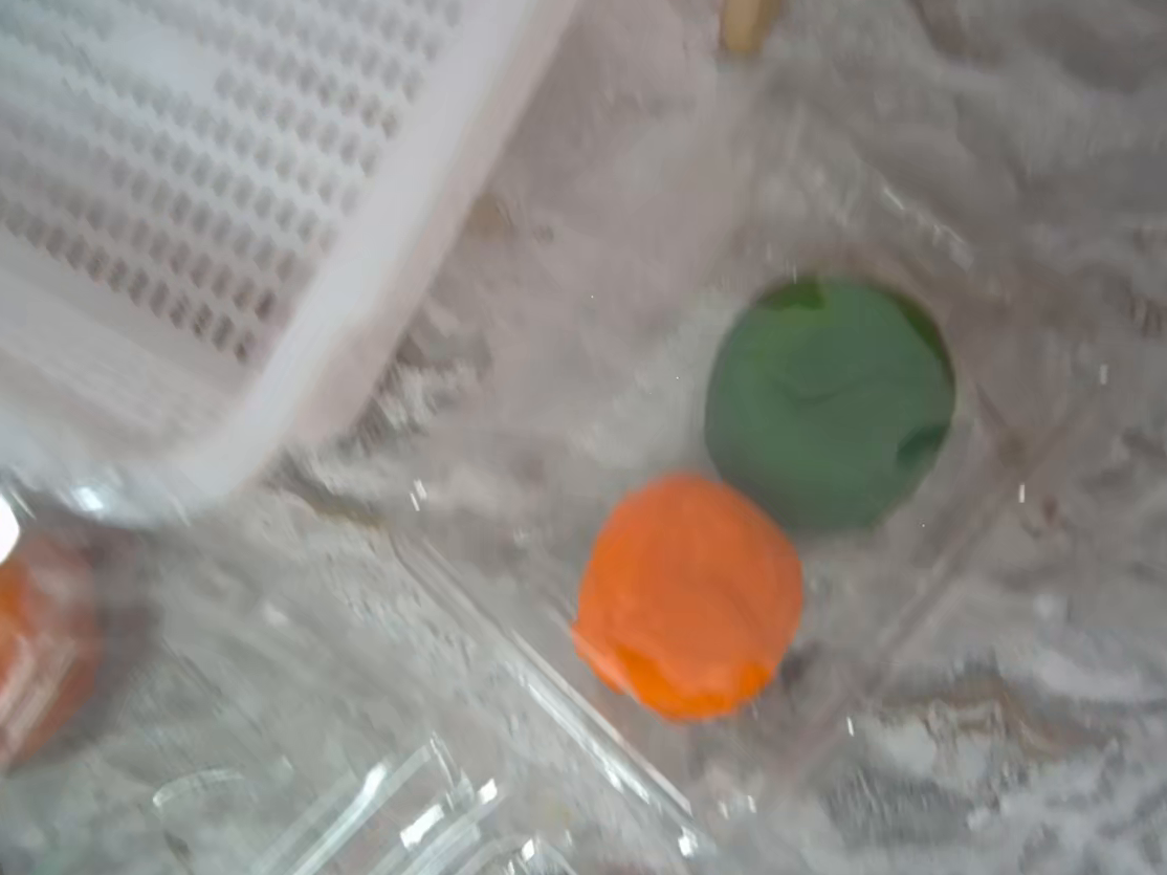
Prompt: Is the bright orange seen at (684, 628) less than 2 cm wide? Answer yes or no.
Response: No.

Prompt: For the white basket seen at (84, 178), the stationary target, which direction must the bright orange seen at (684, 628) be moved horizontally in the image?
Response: Left.

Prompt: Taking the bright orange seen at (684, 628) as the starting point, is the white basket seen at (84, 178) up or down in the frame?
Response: Up.

